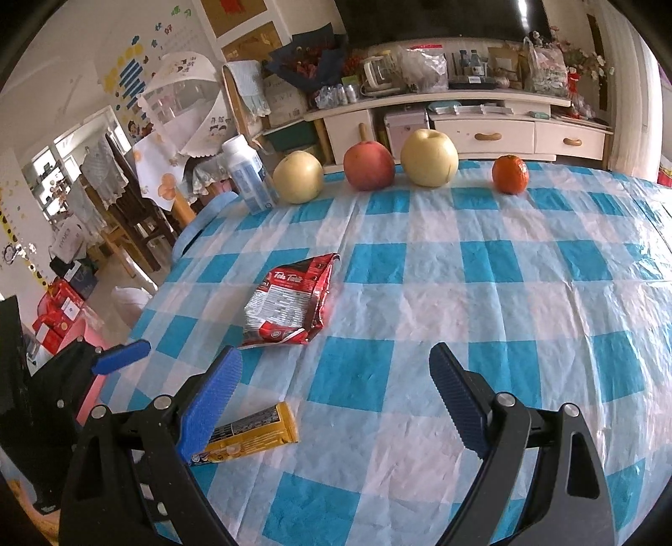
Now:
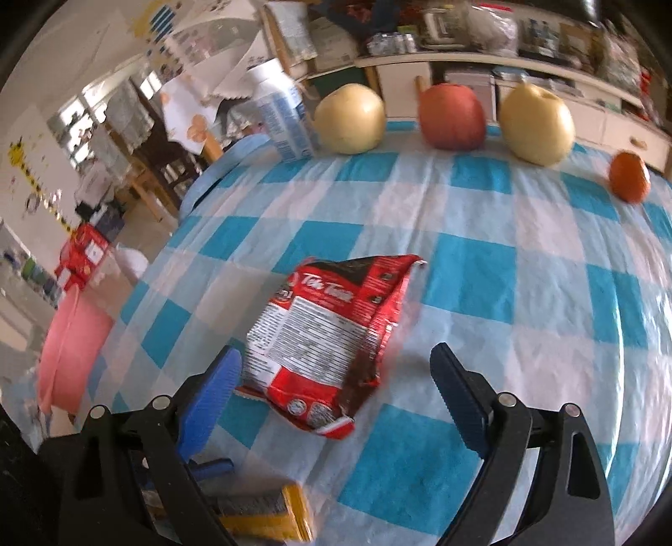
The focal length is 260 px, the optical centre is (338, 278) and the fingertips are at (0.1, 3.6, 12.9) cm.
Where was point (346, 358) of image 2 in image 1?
[302, 313]
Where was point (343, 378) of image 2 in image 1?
[302, 324]
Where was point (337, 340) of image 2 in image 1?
[296, 304]
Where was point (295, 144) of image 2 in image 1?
[259, 199]
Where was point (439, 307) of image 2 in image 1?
[355, 282]
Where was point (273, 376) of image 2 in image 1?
[261, 324]
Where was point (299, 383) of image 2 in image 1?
[277, 326]
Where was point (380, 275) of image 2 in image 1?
[316, 265]
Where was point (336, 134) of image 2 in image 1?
[289, 190]
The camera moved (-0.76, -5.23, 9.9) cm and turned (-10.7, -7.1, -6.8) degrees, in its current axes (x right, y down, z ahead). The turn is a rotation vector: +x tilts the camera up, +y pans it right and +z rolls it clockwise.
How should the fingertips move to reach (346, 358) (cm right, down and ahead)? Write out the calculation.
In image 1: (302, 313)
Lens distortion: small
Without the rotation = (302, 313) rotated by (10.7, 7.1, 6.8) degrees = (334, 262)
Parallax in y = 262 − 358 = -96 px
Pixels from centre = 262 − 278 = -16 px
Depth = (focal length × move down − pixels from centre × move ahead) / parallax = (260 × (-5.23) − (-16) × 9.9) / (-96) = (-1359.8 − (-158.4)) / (-96) = -1201.4 / (-96) = 12.5 cm
Right of the camera ≈ 0.4 cm
Down from the camera ≈ 4.0 cm
From the fingertips = (right, down, depth) − fingertips = (0.4, 4.0, 12.5) − (0.1, 3.6, 12.9) = (0.3, 0.4, -0.4) cm
Between the fingers? yes
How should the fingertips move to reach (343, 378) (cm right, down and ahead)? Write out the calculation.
In image 1: (302, 324)
Lens distortion: small
Without the rotation = (302, 324) rotated by (10.7, 7.1, 6.8) degrees = (333, 272)
Parallax in y = 272 − 378 = -106 px
Pixels from centre = 272 − 278 = -6 px
Depth = (focal length × move down − pixels from centre × move ahead) / parallax = (260 × (-5.23) − (-6) × 9.9) / (-106) = (-1359.8 − (-59.4)) / (-106) = -1300.4 / (-106) = 12.3 cm
Right of the camera ≈ 0.3 cm
Down from the camera ≈ 5.0 cm
From the fingertips = (right, down, depth) − fingertips = (0.3, 5.0, 12.3) − (0.1, 3.6, 12.9) = (0.2, 1.4, -0.6) cm
Between the fingers? maybe
